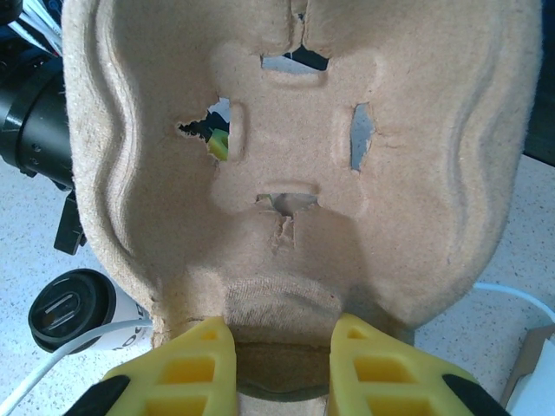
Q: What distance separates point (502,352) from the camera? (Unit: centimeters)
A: Estimated at 39 cm.
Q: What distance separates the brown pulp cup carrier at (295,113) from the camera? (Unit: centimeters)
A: Estimated at 12 cm.
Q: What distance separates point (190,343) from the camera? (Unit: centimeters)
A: Estimated at 7 cm.
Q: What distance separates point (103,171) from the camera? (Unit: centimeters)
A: Estimated at 8 cm.
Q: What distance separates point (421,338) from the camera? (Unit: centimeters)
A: Estimated at 41 cm.
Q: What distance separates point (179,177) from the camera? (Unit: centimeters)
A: Estimated at 10 cm.
